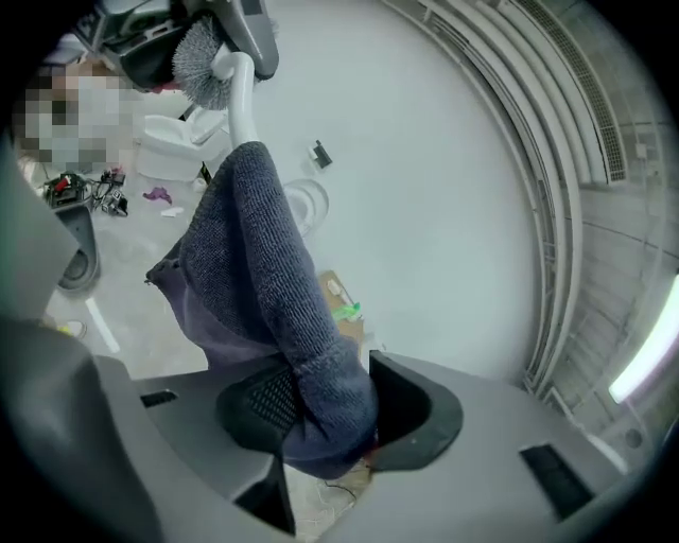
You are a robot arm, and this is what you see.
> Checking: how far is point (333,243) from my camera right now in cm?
approximately 124.3 cm
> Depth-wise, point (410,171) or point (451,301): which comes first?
point (410,171)
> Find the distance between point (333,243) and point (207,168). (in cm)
approximately 142.5 cm
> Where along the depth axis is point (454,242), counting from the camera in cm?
approximately 110.8 cm
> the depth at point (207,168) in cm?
approximately 109.3 cm
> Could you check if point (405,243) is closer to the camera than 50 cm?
no
